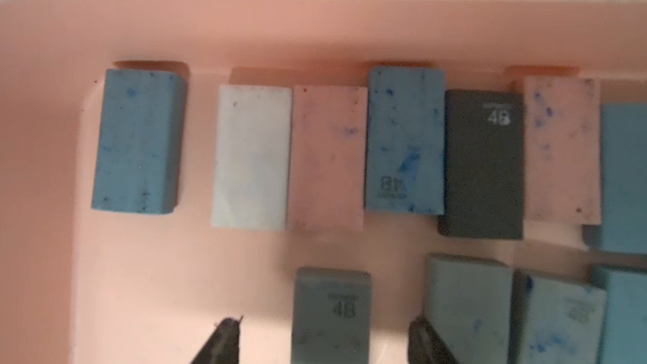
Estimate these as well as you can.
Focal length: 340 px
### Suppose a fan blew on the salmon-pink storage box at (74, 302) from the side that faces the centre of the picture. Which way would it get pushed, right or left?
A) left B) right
A) left

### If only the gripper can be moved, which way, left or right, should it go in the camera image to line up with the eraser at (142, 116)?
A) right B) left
B) left

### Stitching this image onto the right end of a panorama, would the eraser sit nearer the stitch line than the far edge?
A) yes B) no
A) yes

